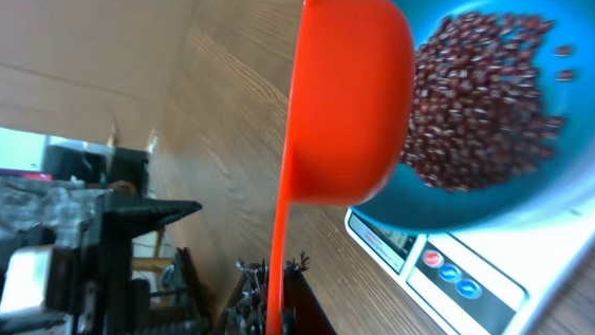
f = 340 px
Along the camera's viewing axis, the spot at pixel [55, 2] is 0.681 m out.
From the viewpoint of this photo, the spot at pixel [274, 331] is 0.065 m away.
The depth of the spot at pixel [220, 140] exceeds that of the spot at pixel [420, 13] by 0.364 m.
